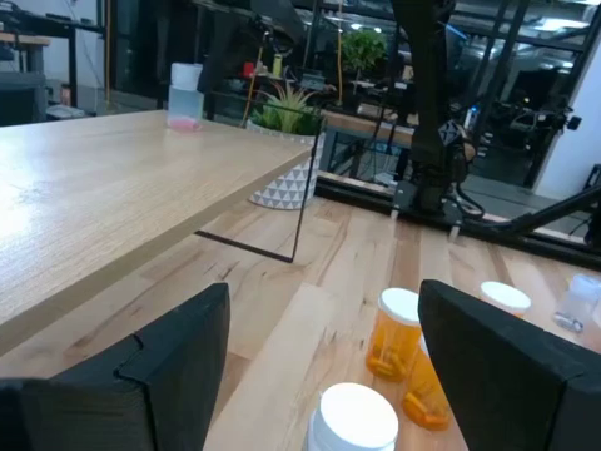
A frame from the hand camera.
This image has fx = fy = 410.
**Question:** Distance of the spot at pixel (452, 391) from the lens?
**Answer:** 90 millimeters

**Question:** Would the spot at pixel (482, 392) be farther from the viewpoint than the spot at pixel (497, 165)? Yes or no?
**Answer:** no

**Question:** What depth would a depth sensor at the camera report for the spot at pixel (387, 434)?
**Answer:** 186 millimeters

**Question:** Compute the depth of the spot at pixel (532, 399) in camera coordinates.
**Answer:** 65 millimeters

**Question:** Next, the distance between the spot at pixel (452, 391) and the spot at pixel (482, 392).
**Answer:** 12 millimeters

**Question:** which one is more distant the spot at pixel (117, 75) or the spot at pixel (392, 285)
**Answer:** the spot at pixel (117, 75)

